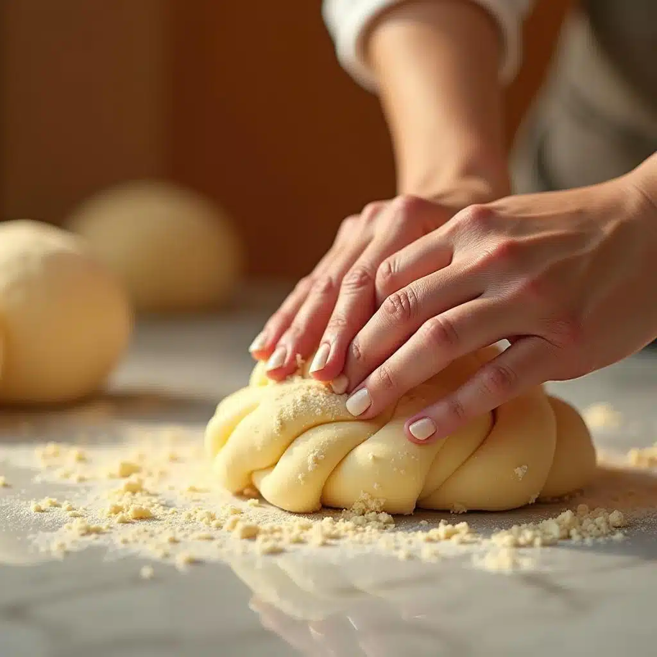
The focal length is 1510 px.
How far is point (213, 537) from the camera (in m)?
0.84
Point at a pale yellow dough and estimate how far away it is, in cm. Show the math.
Position in the image: (382, 456)
Opposite edges: (206, 443), (595, 456)
Apparent size = √((595 − 206)² + (456 − 443)²) = 389 px
Real size ≈ 23.0 cm
Distance from the camera = focal length × real size / apparent size = 1510 × 23.0 / 389 = 89.3 cm
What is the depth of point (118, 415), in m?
1.14
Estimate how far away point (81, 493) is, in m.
0.92
